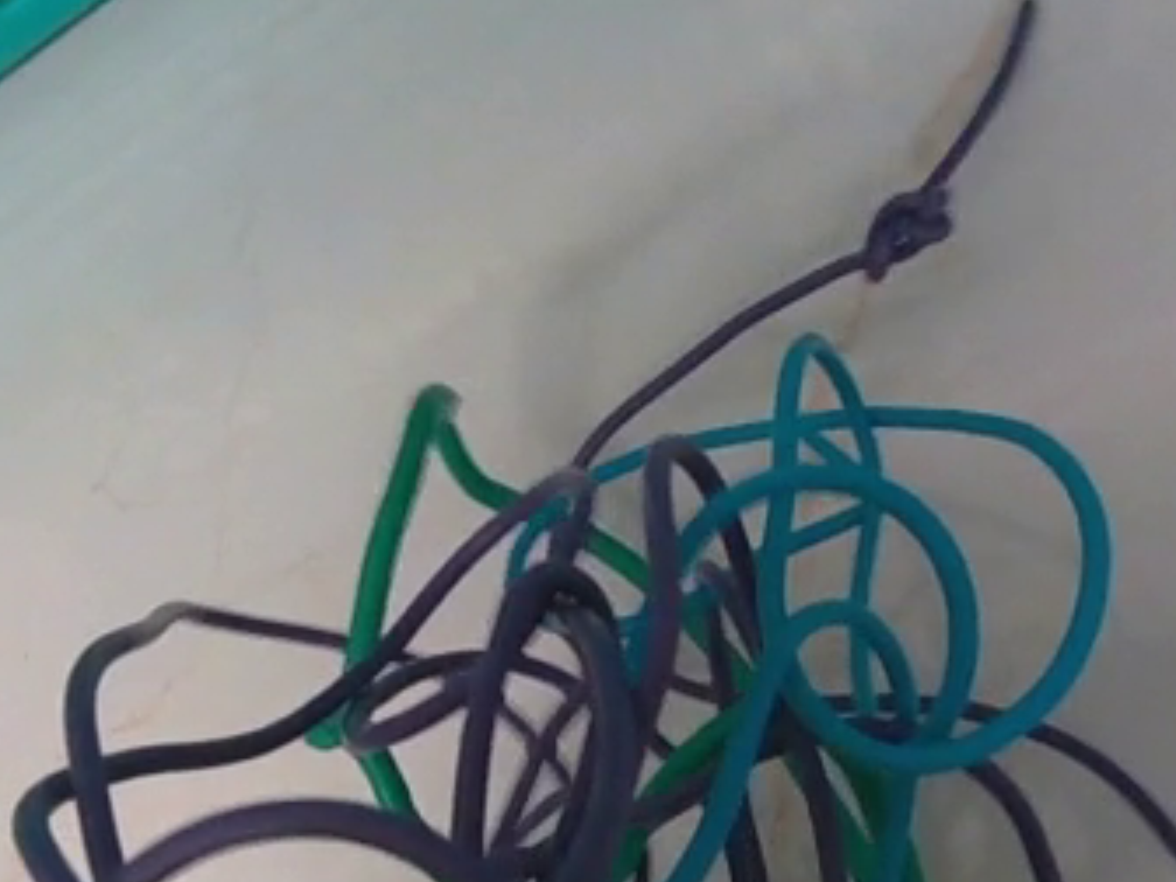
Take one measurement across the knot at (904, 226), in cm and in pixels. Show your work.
True span ≈ 1.0 cm
Edge pixels: (862, 253), (945, 201)
Apparent span = √((945 - 862)² + (253 - 201)²) = 98 px
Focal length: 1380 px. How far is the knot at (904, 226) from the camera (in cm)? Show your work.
Depth = focal length × true span / apparent span = 1380 × 1.0 / 98 = 14.1 cm
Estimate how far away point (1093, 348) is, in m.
0.14
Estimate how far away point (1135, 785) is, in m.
0.13
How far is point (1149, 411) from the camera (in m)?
0.14
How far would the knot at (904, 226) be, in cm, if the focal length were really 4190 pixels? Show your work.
Depth = focal length × true span / apparent span = 4190 × 1.0 / 98 = 42.8 cm
